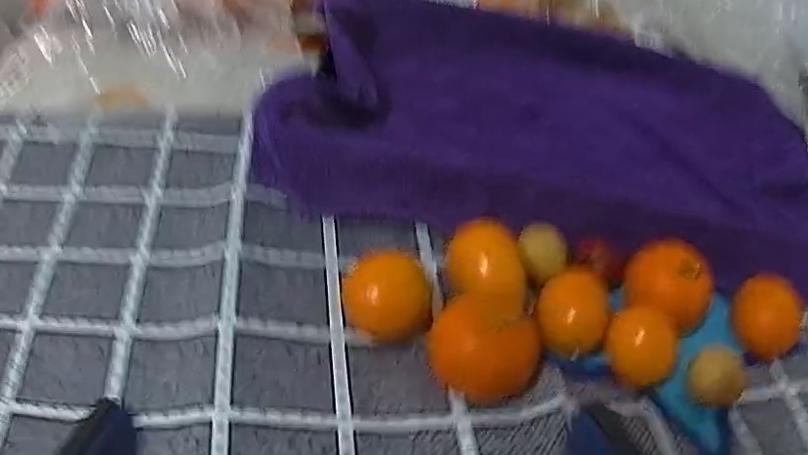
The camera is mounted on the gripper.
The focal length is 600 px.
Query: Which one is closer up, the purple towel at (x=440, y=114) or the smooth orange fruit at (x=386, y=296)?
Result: smooth orange fruit
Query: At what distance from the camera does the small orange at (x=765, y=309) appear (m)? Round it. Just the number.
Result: 0.23
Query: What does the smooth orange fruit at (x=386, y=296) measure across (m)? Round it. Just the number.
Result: 0.03
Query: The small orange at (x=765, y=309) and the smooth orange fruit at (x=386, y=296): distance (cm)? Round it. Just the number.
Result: 18
